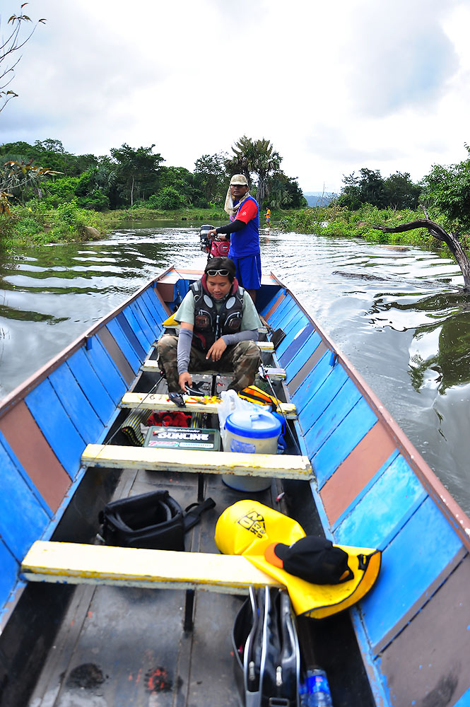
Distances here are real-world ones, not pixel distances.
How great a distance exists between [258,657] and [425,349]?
22.9 ft

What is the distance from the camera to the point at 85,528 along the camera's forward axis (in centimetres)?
245

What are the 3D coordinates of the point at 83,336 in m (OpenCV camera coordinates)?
(-1.25, -0.14, 3.37)

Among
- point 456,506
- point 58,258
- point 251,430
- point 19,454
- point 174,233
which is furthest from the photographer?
point 174,233

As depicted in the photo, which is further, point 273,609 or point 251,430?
point 251,430

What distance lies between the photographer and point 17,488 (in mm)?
2014

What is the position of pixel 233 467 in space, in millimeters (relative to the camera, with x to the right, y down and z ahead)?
(-9, 691, 2469)

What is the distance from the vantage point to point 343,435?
266cm

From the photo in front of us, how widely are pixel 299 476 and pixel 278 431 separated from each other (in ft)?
1.13

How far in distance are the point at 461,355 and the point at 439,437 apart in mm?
2845

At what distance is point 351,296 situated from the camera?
38.4 ft

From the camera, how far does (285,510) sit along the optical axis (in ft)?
9.34

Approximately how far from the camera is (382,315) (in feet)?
32.0

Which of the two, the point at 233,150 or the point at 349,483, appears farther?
the point at 233,150

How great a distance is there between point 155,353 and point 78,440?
2.45 meters

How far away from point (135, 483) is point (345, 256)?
1948 centimetres

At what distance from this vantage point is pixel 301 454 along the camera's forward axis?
3033mm

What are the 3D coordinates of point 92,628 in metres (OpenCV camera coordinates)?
(-0.69, 1.33, 1.98)

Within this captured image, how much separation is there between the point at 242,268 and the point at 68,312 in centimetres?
623

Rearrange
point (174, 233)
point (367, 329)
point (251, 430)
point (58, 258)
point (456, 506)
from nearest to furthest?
point (456, 506) → point (251, 430) → point (367, 329) → point (58, 258) → point (174, 233)

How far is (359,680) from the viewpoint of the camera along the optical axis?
1.62 metres

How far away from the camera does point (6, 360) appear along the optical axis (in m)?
6.86

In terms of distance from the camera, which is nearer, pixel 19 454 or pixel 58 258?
pixel 19 454
